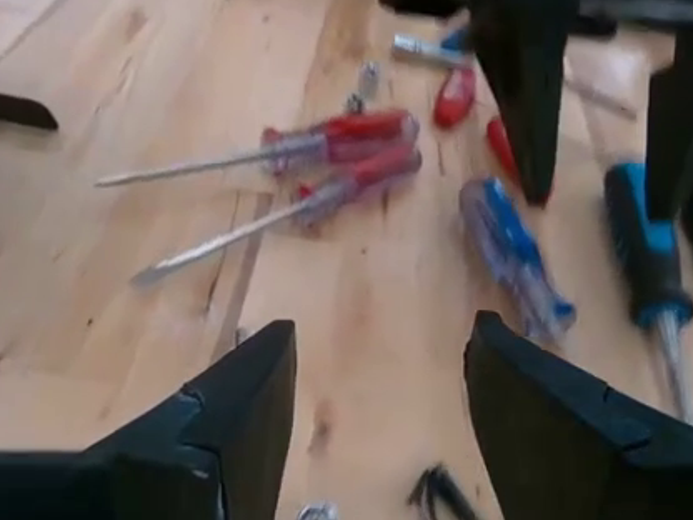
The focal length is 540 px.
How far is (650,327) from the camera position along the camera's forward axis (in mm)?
304

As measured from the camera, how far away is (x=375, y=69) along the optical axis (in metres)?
0.410

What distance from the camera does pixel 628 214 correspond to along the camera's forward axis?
332 mm

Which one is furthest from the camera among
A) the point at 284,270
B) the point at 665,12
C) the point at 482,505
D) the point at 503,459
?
the point at 284,270

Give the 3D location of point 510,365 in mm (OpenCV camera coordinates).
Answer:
(26, 17, 85)

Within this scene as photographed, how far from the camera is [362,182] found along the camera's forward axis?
33.0 centimetres

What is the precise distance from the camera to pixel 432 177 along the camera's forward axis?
1.202 ft

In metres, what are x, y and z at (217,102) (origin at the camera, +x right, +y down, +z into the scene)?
(-0.093, -0.113, 0.382)

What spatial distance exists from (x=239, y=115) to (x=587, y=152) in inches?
10.24

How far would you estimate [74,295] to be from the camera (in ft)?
0.888

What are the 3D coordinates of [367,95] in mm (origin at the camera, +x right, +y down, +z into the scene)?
(15, -125, 411)

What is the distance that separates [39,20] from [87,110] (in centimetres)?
12.6

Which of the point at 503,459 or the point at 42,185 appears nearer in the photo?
the point at 503,459

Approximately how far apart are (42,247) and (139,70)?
0.171 metres

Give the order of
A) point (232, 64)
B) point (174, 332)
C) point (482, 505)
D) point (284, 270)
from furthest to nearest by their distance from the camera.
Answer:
1. point (232, 64)
2. point (284, 270)
3. point (174, 332)
4. point (482, 505)

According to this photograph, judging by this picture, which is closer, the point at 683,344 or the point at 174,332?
the point at 174,332

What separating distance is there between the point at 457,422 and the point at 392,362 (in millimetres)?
42

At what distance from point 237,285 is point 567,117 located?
0.306m

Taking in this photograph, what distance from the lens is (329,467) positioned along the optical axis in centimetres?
23.8

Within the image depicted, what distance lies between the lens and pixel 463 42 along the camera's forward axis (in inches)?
18.89

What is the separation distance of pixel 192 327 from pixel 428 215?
161 mm

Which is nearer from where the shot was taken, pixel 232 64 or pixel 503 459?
pixel 503 459

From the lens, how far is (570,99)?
0.453m
